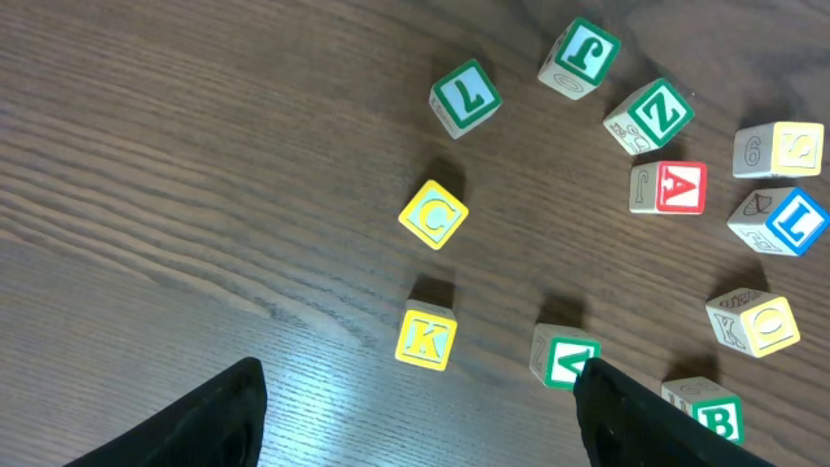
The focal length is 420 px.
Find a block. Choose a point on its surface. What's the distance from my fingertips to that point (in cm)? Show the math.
Where the fingertips would meet: pixel (414, 383), depth ≈ 9.5 cm
Block: pixel (586, 47), depth ≈ 23.8 cm
Forward = object depth - fingertip depth = 23.8 - 9.5 = 14.3 cm
Right of the fingertips ≈ 9.6 cm
Down from the fingertips ≈ -14.0 cm
Total distance = √(forward² + right² + down²) = √(14.3² + 9.6² + (-14.0)²) = 22.2 cm
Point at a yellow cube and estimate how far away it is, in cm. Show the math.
Location: (433, 214)
Opposite edges: (417, 235), (451, 193)
Span in the image = √((451 - 417)² + (235 - 193)²) = 54 px
Real span ≈ 3.0 cm
Distance from the camera = focal length · real span / span in the image = 420 · 3.0 / 54 = 23.3 cm
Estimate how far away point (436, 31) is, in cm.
26.5
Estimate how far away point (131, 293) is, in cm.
26.4
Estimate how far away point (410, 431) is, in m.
0.273
